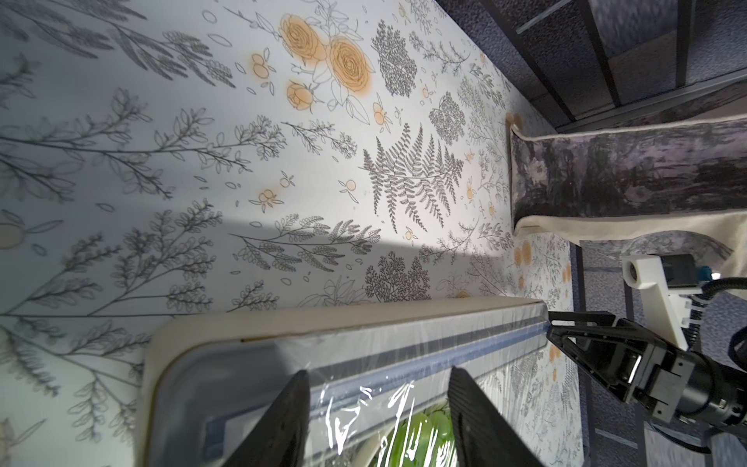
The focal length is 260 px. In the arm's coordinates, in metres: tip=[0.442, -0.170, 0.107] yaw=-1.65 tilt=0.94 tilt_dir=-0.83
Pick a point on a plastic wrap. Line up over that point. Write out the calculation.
Plastic wrap: pixel (463, 337)
Spot straight below the gripper: (341, 365)
Error right in the image: about 0.100 m
Error up in the image: about -0.004 m
Image right, in the arm's axes = (cos(yaw), sin(yaw)) = (cos(-1.65), sin(-1.65)) = (-0.079, -0.997)
Image up, in the arm's axes = (-sin(yaw), cos(yaw)) = (0.997, -0.079)
Move = error right * image right + error up * image up = 0.100 * (-0.079, -0.997) + (-0.004) * (0.997, -0.079) = (-0.012, -0.099) m
Target = tip + move = (0.442, -0.170) + (-0.012, -0.099) = (0.430, -0.269) m
Length of the move = sqrt((-0.012)^2 + (-0.099)^2) = 0.100 m
Lined up before moving (within 0.02 m)? 0.100 >= 0.02, so no
